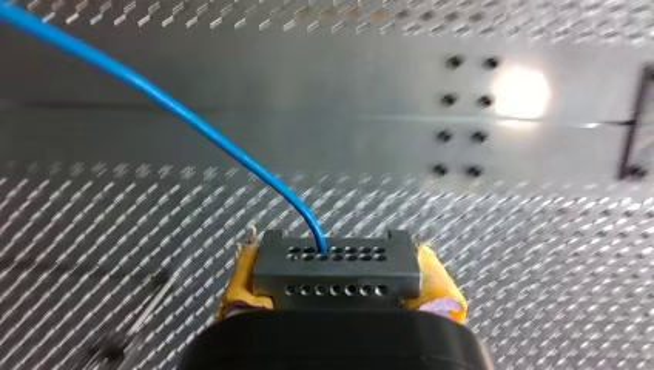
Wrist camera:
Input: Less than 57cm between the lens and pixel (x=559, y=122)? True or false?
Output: True
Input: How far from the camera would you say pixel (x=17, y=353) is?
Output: 47.1cm
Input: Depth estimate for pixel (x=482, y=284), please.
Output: 44.4cm
